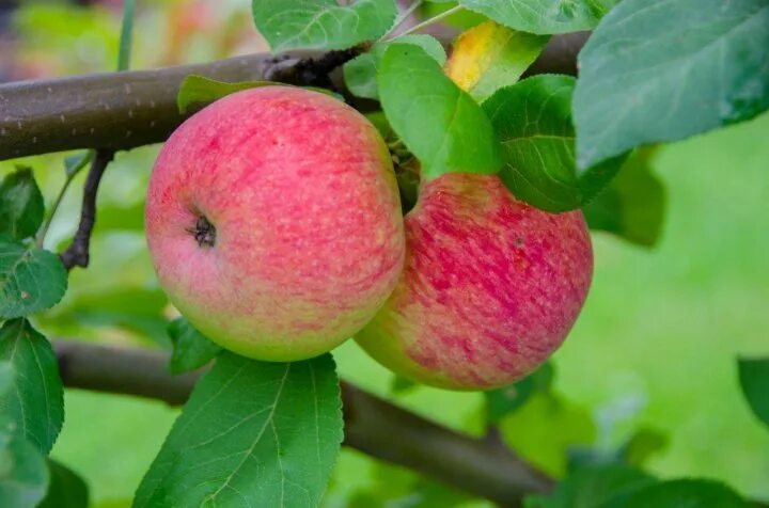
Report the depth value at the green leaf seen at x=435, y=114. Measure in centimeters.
The camera is 39.3 cm from the green leaf seen at x=435, y=114.
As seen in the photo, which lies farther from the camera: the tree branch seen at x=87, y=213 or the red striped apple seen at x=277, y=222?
The tree branch, I'd say.
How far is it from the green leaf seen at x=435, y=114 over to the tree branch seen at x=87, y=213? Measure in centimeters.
My estimate is 14.4 cm.
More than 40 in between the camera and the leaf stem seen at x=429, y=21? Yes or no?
No
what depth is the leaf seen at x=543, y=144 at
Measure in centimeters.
41.4 cm.
